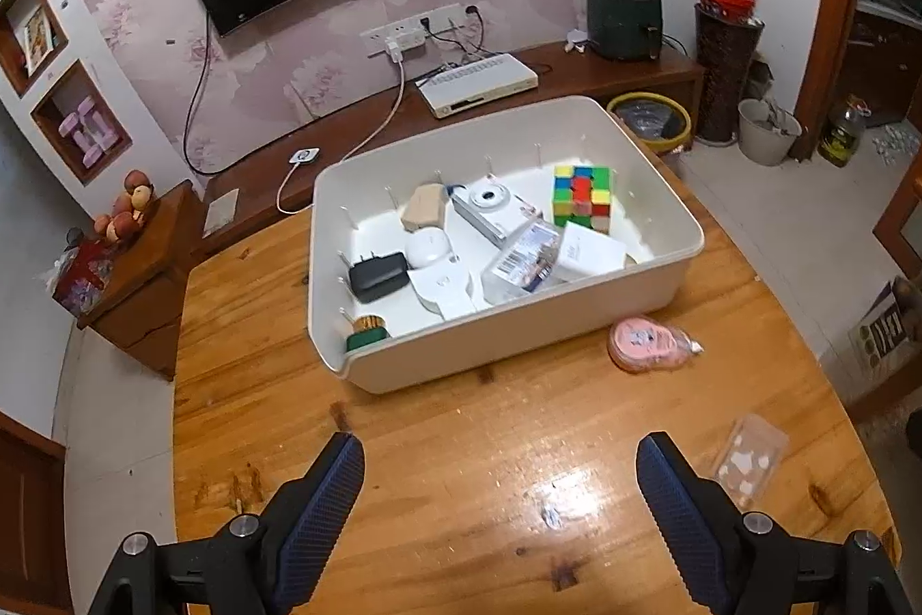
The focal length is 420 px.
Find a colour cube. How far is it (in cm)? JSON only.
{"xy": [582, 195], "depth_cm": 36.1}
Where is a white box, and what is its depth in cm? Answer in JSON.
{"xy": [587, 255], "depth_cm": 32.6}
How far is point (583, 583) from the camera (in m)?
0.253
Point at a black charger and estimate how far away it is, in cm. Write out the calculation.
Location: (378, 276)
Endpoints: (349, 288), (409, 266)
Size in pixels = √((409 - 349)² + (288 - 266)²) = 64 px
Actual size ≈ 6.2 cm
Depth = focal length · actual size / size in pixels = 420 · 6.2 / 64 = 40.7 cm
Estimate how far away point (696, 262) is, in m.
0.372
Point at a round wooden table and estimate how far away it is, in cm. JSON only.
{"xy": [467, 587], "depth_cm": 26.3}
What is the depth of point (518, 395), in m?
0.334
